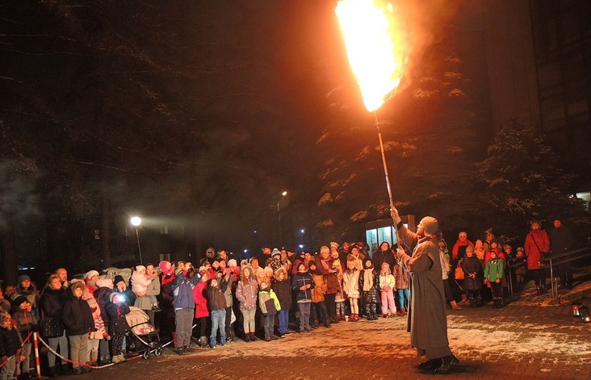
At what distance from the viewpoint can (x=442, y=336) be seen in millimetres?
8342

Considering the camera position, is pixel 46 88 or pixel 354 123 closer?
pixel 46 88

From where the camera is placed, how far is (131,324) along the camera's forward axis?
11.5 meters

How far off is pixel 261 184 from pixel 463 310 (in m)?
12.9

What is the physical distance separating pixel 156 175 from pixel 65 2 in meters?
5.85

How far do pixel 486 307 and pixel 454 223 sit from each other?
610cm

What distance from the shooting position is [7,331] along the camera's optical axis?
9710 mm

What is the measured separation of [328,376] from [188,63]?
1242 cm

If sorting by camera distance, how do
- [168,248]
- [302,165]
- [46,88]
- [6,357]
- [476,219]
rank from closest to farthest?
[6,357]
[46,88]
[476,219]
[302,165]
[168,248]

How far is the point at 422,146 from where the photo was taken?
21.6 m

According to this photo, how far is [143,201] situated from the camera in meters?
22.7

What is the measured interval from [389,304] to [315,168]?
12.8m

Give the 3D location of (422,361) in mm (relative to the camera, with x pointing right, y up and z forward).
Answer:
(2005, -2711, 9000)

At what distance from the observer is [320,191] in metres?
27.8

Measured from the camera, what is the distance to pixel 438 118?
2193cm

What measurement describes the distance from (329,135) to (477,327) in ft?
40.3

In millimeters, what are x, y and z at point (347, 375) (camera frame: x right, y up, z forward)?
(778, -2772, 8523)

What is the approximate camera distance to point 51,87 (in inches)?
636

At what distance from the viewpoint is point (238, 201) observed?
28.4 meters

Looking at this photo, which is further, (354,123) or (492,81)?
(492,81)

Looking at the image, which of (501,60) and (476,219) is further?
(501,60)

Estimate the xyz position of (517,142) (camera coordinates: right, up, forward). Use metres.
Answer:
(8.82, 1.89, 22.60)

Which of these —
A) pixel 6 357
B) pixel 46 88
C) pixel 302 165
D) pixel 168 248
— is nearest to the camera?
pixel 6 357
